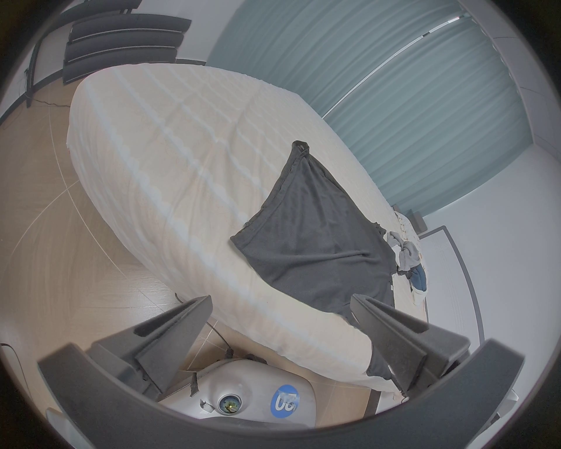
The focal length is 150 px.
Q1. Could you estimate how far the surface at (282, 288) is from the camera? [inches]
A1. 7.5 inches

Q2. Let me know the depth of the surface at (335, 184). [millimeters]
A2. 436 millimeters

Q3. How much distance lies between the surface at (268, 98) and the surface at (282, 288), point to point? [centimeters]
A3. 72.1 centimeters

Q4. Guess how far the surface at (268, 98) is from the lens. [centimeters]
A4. 53.7 centimeters

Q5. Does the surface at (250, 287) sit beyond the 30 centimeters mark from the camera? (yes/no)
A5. No

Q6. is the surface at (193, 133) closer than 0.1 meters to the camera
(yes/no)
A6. No

